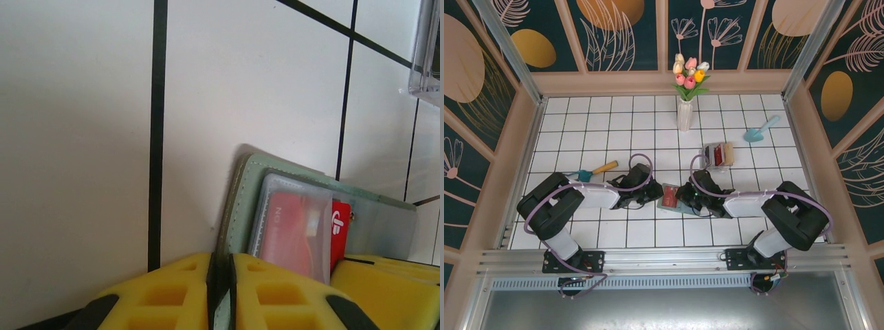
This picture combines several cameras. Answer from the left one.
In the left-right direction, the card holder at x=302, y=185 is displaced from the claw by 3cm to the right.
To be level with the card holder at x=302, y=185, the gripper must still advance 3cm.
